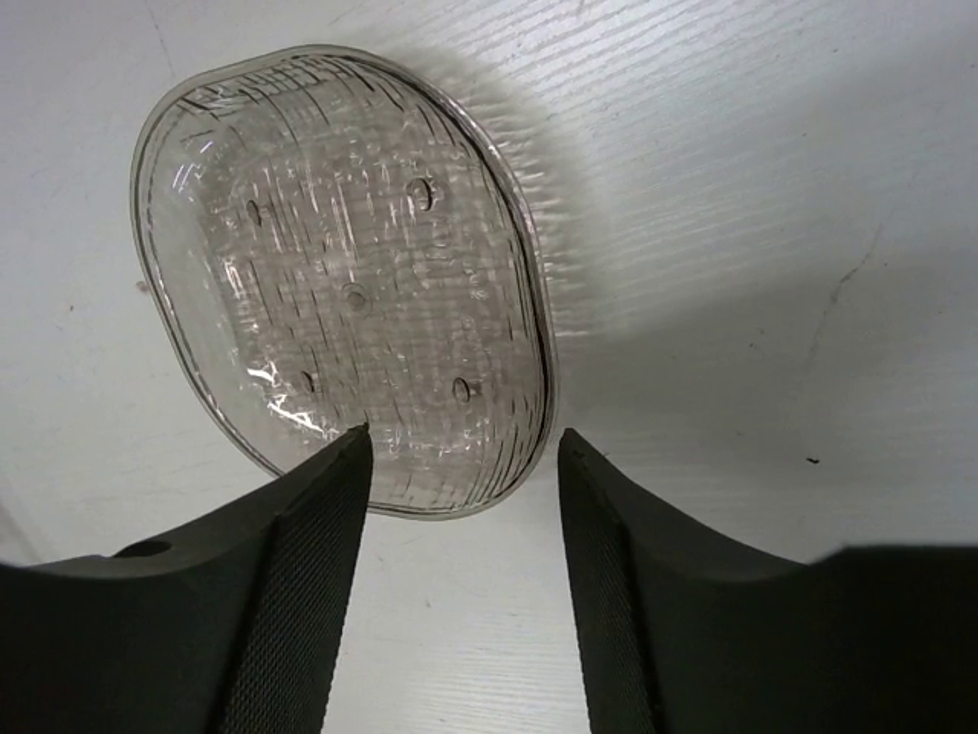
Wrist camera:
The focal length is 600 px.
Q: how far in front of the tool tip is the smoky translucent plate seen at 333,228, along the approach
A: Approximately 7.8 centimetres
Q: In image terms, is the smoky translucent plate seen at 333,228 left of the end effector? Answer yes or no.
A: Yes
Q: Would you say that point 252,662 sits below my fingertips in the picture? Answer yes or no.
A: Yes
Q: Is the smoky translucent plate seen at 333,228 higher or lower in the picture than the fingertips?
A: Higher
